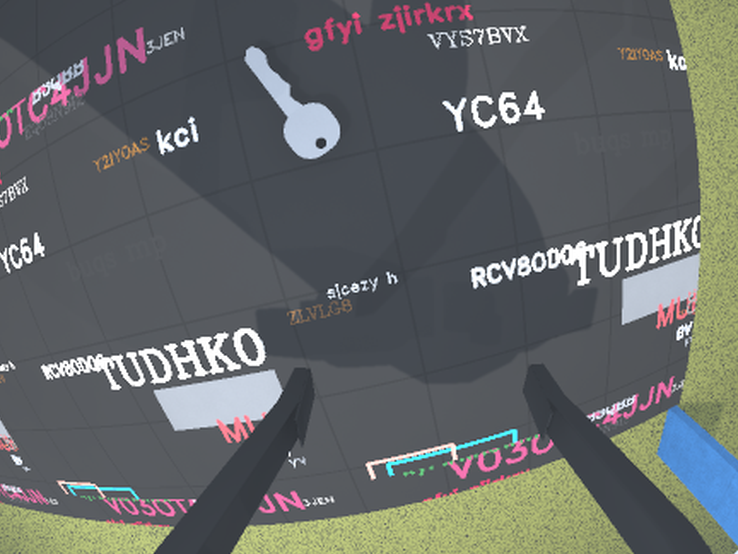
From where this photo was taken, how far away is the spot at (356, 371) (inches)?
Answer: 6.1 inches
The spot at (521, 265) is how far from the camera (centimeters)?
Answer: 14.4 centimeters
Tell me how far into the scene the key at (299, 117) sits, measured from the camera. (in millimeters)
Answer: 122 millimeters
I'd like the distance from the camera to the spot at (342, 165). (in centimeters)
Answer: 13.1 centimeters
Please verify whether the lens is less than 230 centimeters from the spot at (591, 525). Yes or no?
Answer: yes
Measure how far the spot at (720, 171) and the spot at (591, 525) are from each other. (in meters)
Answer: 1.505 meters
